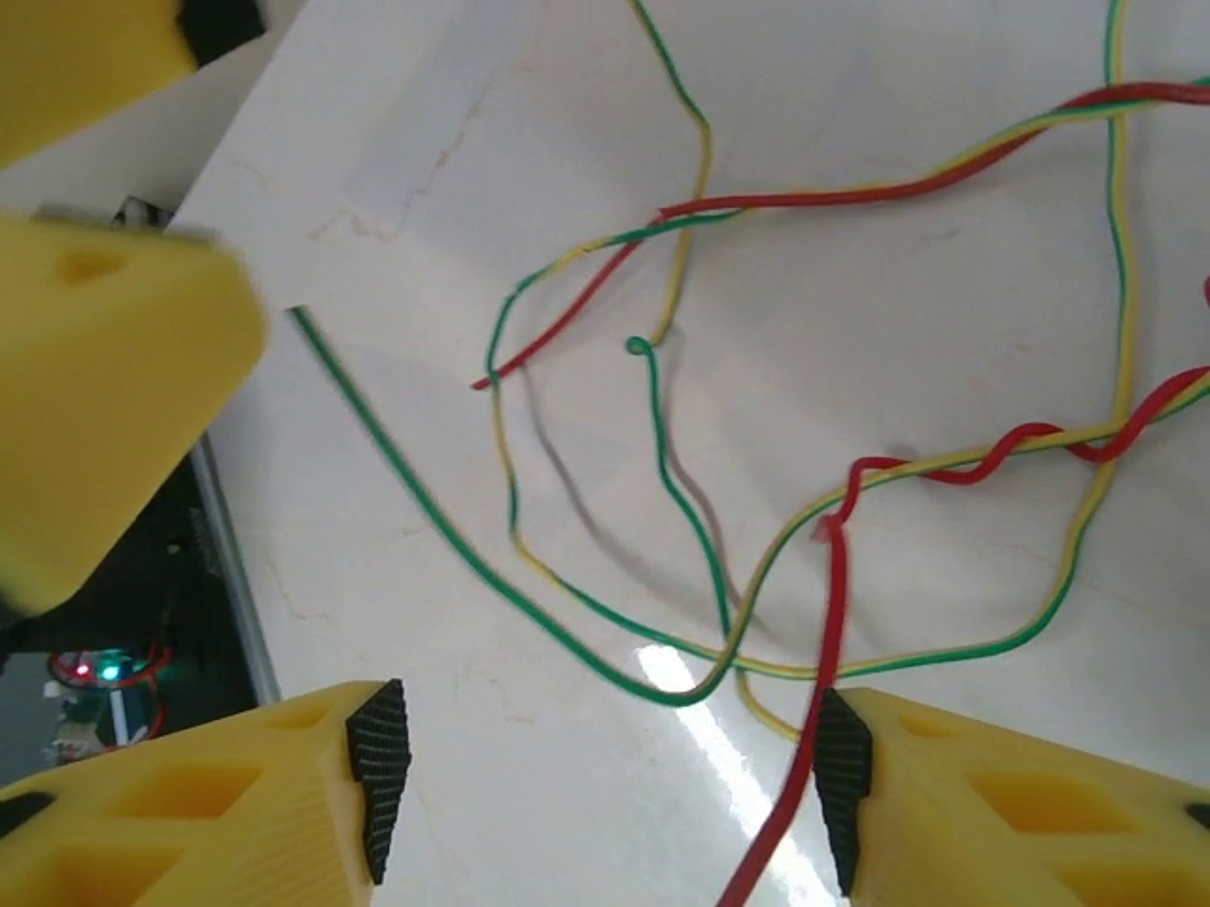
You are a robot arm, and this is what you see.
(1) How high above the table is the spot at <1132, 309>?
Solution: 0.0 inches.
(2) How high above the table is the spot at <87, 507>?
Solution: 6.0 inches.
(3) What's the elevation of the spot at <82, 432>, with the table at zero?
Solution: 6.2 inches.
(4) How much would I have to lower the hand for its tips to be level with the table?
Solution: 3.9 inches.
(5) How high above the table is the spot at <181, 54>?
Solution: 5.5 inches.
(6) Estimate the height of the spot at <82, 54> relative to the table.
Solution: 5.9 inches.
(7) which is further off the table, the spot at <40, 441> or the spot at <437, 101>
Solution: The spot at <40, 441>.
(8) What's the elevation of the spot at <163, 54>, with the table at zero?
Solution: 5.5 inches.
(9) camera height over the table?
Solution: 7.1 inches.
